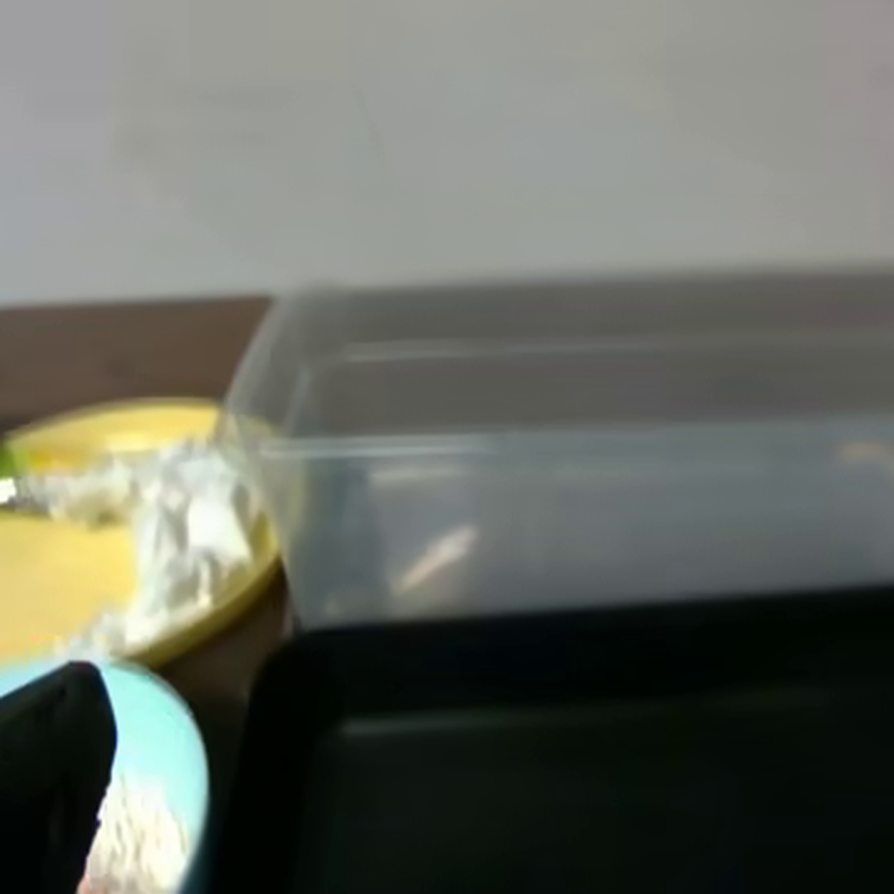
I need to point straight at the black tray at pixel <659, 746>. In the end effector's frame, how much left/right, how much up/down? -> 2.0 in to the right, 5.1 in down
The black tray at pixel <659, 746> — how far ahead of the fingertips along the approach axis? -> 5.0 in
